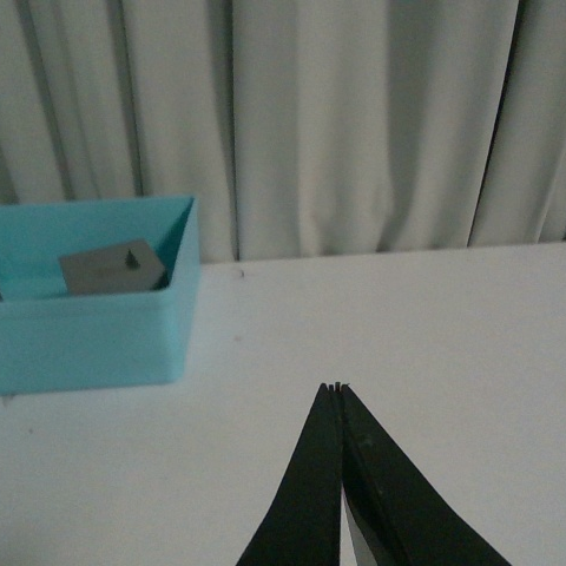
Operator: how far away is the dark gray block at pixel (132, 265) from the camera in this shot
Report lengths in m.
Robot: Roughly 0.480 m.
